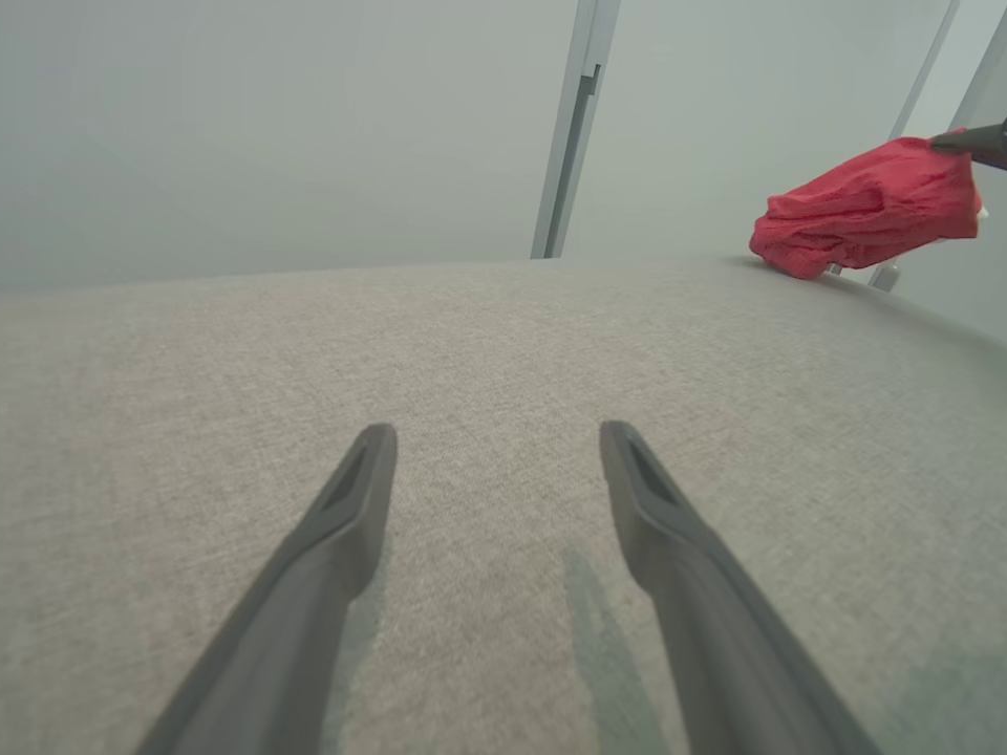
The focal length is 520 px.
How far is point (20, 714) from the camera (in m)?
0.076
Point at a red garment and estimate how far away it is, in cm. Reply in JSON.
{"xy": [896, 200], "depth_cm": 34.9}
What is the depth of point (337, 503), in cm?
8.0
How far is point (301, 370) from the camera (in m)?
0.172
